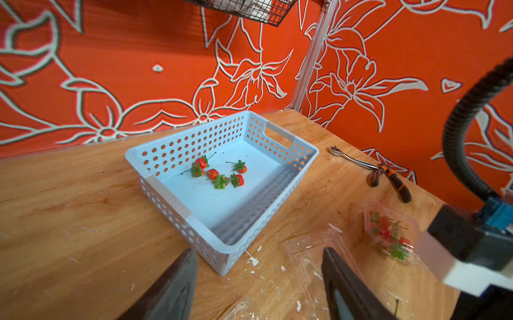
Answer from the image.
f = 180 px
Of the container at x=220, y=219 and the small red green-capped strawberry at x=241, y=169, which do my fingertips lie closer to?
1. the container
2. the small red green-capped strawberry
1
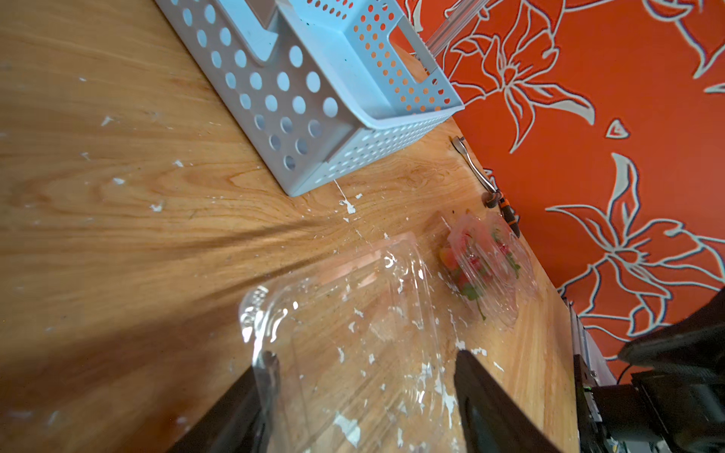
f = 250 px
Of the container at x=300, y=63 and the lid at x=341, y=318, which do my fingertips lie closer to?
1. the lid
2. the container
1
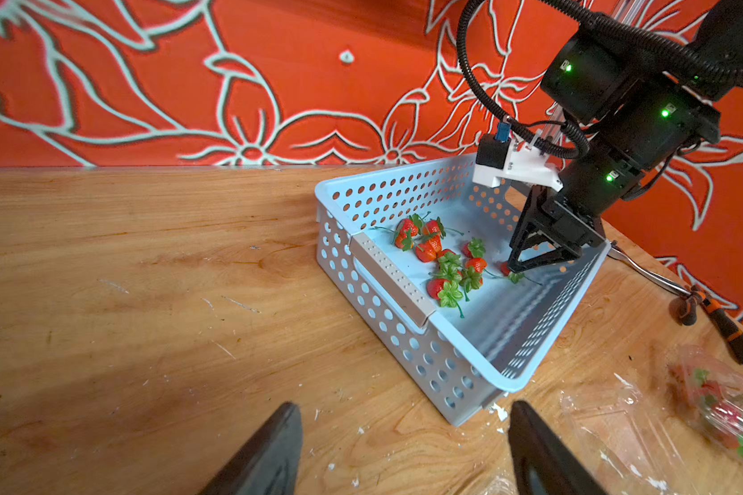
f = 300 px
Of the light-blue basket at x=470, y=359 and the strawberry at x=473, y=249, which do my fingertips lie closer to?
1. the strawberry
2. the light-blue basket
2
